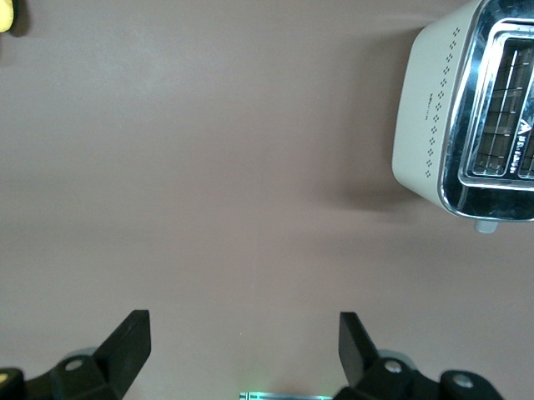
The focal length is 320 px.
- Aligning with the toaster at x=464, y=143. Lateral correction? Vertical correction? Use centimeters. Tell me briefly.
- Shift 22.5 cm right and 10.0 cm up.
- How far away along the pointing direction is the toaster at x=464, y=143 from the gripper fingertips? Use centimeters. Tell me briefly.
- About 19.6 cm along the axis.
